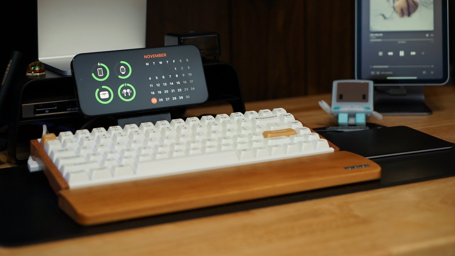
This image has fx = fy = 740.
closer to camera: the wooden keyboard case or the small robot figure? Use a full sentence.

For the wooden keyboard case versus the small robot figure, closer to the camera is the wooden keyboard case.

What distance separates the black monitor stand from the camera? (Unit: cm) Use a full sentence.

The black monitor stand lies at roughly 111.7 centimeters from the camera.

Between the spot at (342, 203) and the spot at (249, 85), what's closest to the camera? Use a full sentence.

Of the two, the spot at (342, 203) and the spot at (249, 85), the one nearest the camera is the spot at (342, 203).

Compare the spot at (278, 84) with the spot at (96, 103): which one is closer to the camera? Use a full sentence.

The spot at (278, 84) and the spot at (96, 103) differ in depth, and the closer of them is the spot at (96, 103).

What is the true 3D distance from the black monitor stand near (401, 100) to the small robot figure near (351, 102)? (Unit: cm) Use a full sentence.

The vector from the black monitor stand near (401, 100) to the small robot figure near (351, 102) has a length of 14.2 centimeters.

